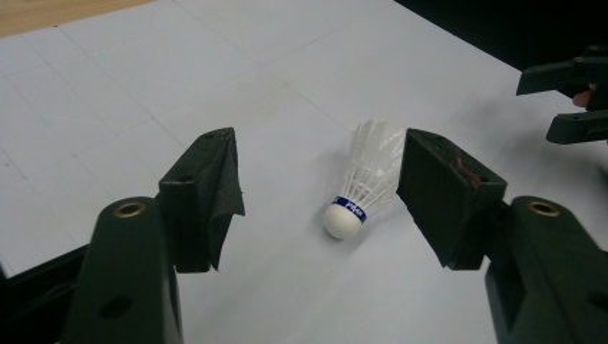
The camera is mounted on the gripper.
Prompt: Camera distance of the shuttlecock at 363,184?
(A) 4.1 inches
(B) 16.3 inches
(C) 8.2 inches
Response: (C)

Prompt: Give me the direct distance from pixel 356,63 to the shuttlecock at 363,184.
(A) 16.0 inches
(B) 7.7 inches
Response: (B)

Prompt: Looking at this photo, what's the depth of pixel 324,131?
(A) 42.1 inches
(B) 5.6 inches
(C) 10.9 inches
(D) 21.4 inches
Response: (C)

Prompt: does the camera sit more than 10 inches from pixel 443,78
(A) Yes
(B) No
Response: (A)

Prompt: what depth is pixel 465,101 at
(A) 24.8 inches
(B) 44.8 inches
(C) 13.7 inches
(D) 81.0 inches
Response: (C)

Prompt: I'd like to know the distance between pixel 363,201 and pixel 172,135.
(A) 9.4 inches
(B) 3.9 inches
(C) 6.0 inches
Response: (C)

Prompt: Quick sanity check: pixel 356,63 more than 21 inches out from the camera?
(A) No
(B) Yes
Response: (A)

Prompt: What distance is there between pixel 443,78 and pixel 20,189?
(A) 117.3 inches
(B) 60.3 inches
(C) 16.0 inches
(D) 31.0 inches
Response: (C)

